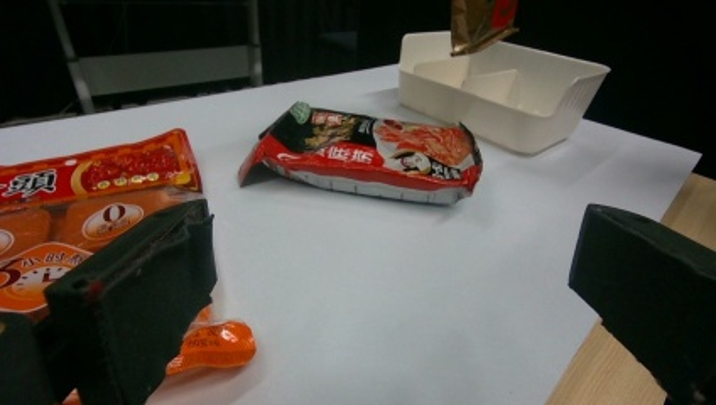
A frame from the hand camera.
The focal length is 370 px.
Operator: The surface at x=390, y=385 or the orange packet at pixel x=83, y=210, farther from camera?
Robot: the orange packet at pixel x=83, y=210
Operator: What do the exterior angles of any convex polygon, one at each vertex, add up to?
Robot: 360 degrees
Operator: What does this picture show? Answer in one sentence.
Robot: Between two dark gripper jaws, a white-topped table holds several colourful food packets and a white divided plastic container, with another packet hanging above the container.
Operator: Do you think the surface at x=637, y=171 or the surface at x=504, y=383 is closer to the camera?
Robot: the surface at x=504, y=383
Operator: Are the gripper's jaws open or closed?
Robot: Open
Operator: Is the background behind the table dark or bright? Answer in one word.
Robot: Dark
